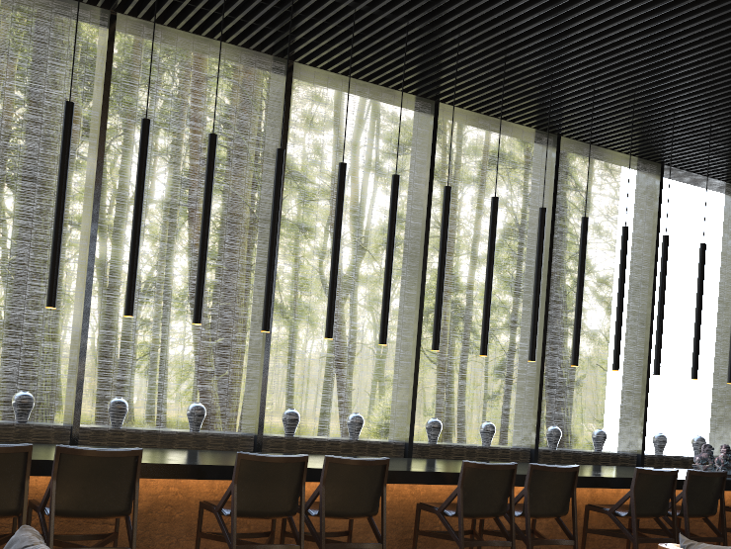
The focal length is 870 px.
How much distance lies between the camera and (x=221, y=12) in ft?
22.1

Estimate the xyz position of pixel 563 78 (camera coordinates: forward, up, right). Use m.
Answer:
(7.54, 1.62, 1.65)

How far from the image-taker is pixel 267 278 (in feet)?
19.6

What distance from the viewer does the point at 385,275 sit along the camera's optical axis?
6475mm

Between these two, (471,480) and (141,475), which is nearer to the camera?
(141,475)

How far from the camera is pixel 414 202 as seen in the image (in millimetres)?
8328

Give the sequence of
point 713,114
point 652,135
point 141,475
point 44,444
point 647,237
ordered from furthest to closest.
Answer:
1. point 647,237
2. point 652,135
3. point 713,114
4. point 44,444
5. point 141,475

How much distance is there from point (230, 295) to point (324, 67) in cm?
213

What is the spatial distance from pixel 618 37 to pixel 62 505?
4.99 m

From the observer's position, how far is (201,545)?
219 inches

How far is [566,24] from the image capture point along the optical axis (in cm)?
650

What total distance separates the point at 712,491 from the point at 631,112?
136 inches

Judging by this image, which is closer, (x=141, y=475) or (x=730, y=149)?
(x=141, y=475)

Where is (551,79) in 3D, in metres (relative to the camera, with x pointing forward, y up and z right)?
(7.45, 1.59, 1.53)

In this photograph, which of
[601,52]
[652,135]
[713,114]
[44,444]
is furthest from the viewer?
[652,135]

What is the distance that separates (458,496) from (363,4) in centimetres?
347

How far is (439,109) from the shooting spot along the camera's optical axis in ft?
27.7

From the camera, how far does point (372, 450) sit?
304 inches

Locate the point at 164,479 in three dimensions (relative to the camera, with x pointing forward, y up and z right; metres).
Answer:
(5.47, -1.31, -1.29)

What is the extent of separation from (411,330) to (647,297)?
309 cm

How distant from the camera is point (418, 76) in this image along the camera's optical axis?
7750 millimetres

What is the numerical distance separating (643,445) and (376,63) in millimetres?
4955

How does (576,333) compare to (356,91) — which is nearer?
(576,333)
